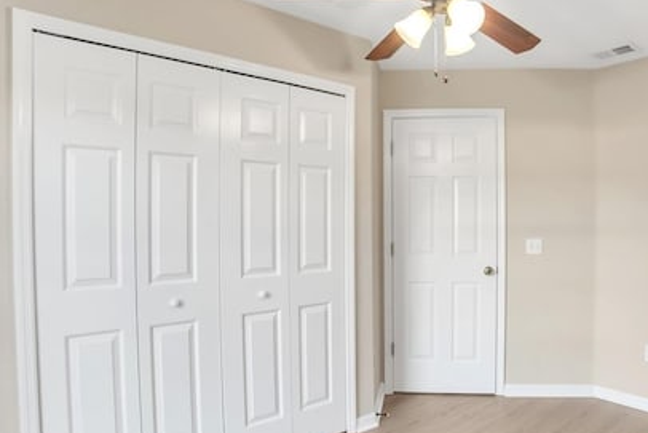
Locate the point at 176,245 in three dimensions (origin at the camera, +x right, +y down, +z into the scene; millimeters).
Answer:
(-669, 148, 2243)

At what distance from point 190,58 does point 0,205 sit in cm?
100

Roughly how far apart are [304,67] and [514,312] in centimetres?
223

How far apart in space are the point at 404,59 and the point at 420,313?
1841mm

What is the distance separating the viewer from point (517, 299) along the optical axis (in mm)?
3166

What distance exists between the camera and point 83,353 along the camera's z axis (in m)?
2.03

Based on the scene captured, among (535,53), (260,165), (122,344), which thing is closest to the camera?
(122,344)

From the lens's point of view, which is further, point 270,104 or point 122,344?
point 270,104

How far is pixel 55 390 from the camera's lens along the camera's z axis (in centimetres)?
196

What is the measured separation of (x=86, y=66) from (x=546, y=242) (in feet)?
9.59

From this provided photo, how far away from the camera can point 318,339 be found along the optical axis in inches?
103

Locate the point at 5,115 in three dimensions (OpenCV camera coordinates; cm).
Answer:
(-118, -36, 197)

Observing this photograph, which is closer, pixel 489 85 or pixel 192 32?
pixel 192 32

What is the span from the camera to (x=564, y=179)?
315cm

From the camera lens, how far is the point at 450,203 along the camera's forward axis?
3.33 meters

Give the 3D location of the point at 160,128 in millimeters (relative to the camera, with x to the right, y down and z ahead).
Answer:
(-716, -383, 2242)

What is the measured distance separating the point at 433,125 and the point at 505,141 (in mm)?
551

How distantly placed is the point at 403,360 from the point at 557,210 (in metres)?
1.64

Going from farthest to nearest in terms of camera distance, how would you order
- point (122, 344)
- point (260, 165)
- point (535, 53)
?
point (535, 53)
point (260, 165)
point (122, 344)

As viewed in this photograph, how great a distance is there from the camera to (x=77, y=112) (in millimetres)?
2079

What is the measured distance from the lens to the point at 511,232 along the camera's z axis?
3.22 metres

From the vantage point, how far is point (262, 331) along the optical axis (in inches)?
95.9

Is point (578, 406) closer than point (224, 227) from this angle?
No
